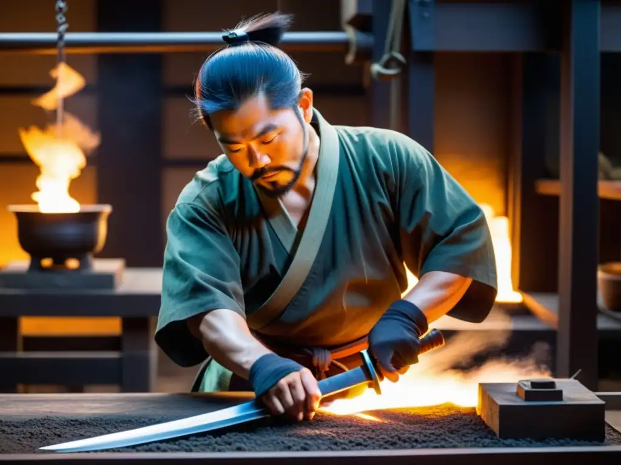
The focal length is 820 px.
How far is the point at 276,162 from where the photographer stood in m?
2.24

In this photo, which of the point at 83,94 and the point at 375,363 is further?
the point at 83,94

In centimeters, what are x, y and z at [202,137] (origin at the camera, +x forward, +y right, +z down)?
(617, -82, -72)

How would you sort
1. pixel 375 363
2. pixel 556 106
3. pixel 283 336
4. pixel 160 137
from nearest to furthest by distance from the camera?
pixel 375 363
pixel 283 336
pixel 556 106
pixel 160 137

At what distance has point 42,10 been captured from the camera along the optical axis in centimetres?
604

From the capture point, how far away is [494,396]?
204cm

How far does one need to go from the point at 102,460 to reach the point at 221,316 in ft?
1.76

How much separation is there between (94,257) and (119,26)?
175cm

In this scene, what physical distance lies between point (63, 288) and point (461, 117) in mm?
2599

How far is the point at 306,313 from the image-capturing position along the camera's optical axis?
2.44m

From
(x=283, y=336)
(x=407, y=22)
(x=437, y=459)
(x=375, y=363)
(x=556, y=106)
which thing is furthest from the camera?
(x=556, y=106)

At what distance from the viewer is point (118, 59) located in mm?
6133

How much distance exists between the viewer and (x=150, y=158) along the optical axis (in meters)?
6.18

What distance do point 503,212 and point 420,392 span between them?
116 inches

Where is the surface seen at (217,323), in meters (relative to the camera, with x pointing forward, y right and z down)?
(2.21, -0.25, 0.25)

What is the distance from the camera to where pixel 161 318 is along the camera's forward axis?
2316 mm

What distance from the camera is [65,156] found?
468cm

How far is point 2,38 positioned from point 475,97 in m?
2.78

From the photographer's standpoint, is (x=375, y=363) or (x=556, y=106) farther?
(x=556, y=106)

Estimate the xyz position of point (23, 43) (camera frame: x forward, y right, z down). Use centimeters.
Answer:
(420, -148, -97)

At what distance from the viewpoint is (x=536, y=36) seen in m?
3.90

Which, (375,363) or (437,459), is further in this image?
(375,363)

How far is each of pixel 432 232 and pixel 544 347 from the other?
2262 millimetres
